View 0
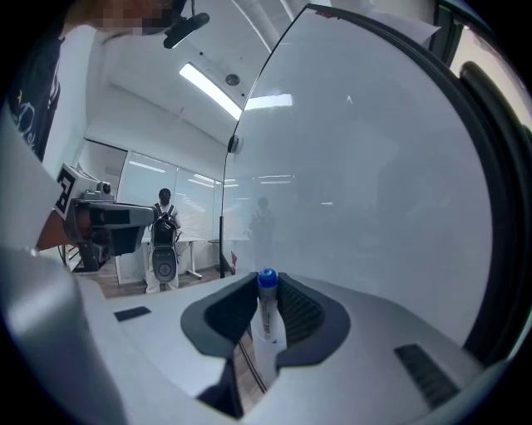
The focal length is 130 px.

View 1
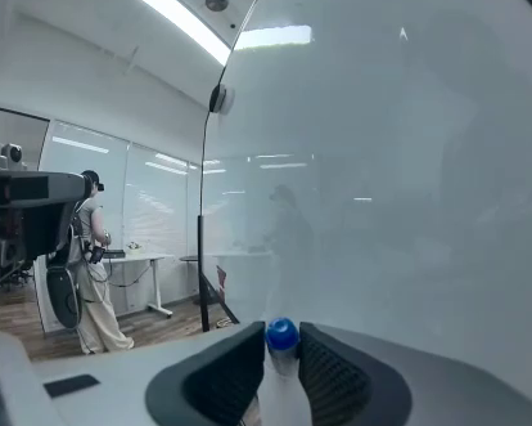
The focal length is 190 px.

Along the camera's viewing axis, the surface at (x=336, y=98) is 6 in out.
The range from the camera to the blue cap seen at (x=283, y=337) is 4 in.
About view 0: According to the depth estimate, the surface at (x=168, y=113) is 76 in from the camera.
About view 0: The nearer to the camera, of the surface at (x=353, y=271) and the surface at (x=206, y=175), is the surface at (x=353, y=271).
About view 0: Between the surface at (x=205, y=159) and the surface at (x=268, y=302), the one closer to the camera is the surface at (x=268, y=302).
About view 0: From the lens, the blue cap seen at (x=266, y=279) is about 4 in away.
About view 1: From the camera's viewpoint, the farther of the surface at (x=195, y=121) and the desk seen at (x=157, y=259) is the surface at (x=195, y=121).
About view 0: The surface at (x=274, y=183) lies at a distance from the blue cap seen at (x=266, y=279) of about 7 in.
